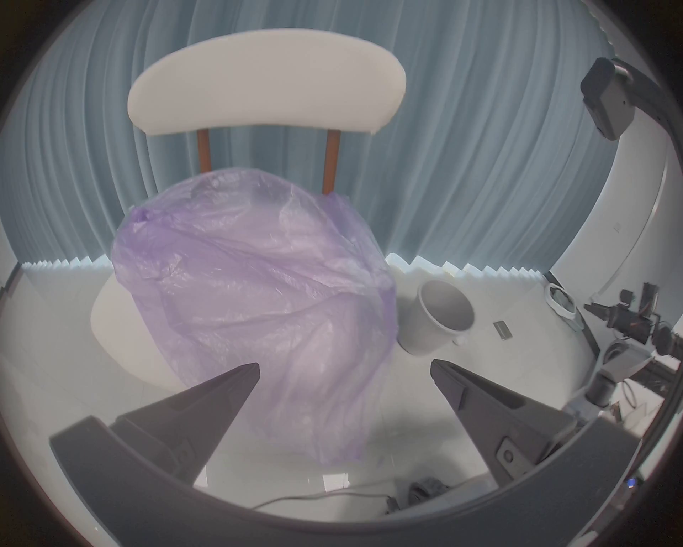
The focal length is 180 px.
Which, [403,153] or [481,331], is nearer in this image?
[403,153]

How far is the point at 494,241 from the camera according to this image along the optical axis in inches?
37.80

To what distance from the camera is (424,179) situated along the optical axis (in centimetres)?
71.2

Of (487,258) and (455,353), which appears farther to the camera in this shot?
(487,258)

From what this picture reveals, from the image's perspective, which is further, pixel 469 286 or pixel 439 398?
pixel 469 286

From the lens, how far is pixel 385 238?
832mm

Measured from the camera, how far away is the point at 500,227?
35.19 inches

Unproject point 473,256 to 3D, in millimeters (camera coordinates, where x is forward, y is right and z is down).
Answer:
(1068, 887, -123)

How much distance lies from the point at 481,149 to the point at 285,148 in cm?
82.9

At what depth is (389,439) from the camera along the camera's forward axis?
0.43 meters

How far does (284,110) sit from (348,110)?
0.408ft

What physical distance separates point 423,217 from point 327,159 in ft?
2.07

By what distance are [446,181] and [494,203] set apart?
380 mm

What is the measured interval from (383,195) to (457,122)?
445 mm

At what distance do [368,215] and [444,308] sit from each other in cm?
51.6

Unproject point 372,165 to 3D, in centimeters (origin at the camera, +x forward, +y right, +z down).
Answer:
(59.1, 10.9, -38.8)

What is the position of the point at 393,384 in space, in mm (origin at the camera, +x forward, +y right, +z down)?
(563, 179, 380)

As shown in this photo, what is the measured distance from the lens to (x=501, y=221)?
0.87m

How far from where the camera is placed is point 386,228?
0.80 metres

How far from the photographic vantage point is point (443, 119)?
0.49m

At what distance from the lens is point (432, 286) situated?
63.5 centimetres

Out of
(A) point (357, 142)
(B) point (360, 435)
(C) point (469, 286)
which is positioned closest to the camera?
(B) point (360, 435)

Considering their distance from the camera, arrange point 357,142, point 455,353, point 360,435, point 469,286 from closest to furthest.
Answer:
point 360,435
point 357,142
point 455,353
point 469,286
